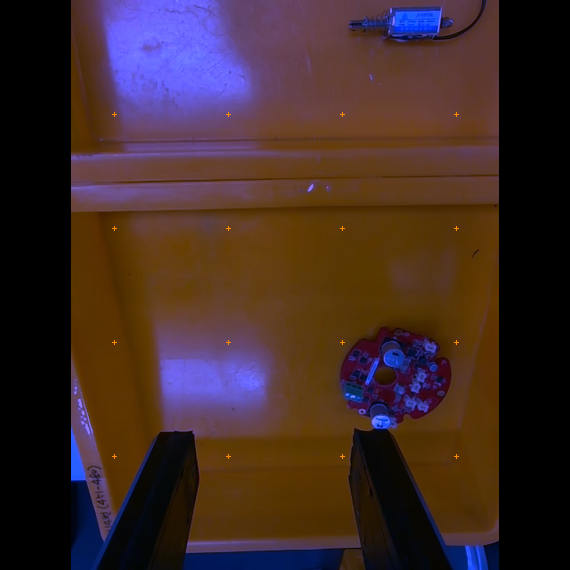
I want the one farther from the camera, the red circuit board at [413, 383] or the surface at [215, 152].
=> The red circuit board at [413, 383].
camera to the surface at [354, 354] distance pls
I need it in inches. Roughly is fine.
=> 12 inches.
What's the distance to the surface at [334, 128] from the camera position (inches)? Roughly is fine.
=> 9 inches.
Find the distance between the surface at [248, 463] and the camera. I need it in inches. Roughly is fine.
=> 14 inches.
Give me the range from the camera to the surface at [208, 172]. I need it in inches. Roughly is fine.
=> 7 inches.
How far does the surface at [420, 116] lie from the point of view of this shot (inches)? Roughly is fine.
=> 9 inches.
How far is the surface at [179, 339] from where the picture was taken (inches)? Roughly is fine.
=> 12 inches.
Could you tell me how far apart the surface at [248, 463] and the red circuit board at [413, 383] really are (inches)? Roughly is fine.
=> 7 inches.
